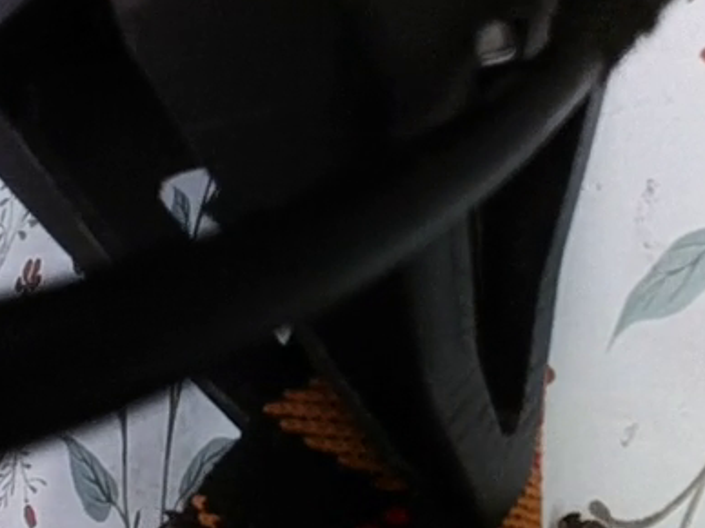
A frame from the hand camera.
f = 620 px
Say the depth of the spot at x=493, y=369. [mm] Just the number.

74

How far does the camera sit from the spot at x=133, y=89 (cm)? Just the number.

6.4

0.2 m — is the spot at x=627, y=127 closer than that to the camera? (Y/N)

Y.

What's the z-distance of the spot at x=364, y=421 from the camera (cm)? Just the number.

6.2

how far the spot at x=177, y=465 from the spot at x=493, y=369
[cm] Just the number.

9.8

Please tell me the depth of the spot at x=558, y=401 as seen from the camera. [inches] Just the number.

4.3

